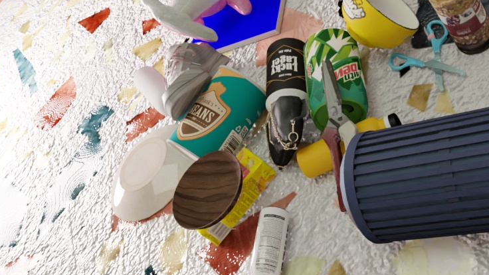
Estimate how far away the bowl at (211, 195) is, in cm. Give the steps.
Edge pixels: (207, 153), (207, 228)
Actual size across the line of sight ≈ 10.4 cm
Size in pixels = 228 - 153 = 75 px
Focal length ≈ 610 px
Distance = focal length * actual size / size in pixels = 610 * 10.4 / 75 = 84.6 cm
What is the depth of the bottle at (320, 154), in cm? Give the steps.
Edge pixels: (300, 167), (399, 119)
Actual size across the line of sight ≈ 14.7 cm
Size in pixels = sqrt((399 - 300)^2 + (167 - 119)^2) = 110 px
Distance = focal length * actual size / size in pixels = 610 * 14.7 / 110 = 81.5 cm
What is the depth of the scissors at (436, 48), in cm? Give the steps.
Edge pixels: (392, 69), (444, 25)
Actual size across the line of sight ≈ 9.6 cm
Size in pixels = sqrt((444 - 392)^2 + (69 - 25)^2) = 68 px
Distance = focal length * actual size / size in pixels = 610 * 9.6 / 68 = 86.1 cm
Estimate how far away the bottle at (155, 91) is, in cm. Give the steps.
Edge pixels: (136, 71), (172, 117)
Actual size across the line of sight ≈ 10.9 cm
Size in pixels = sqrt((172 - 136)^2 + (117 - 71)^2) = 58 px
Distance = focal length * actual size / size in pixels = 610 * 10.9 / 58 = 114.6 cm
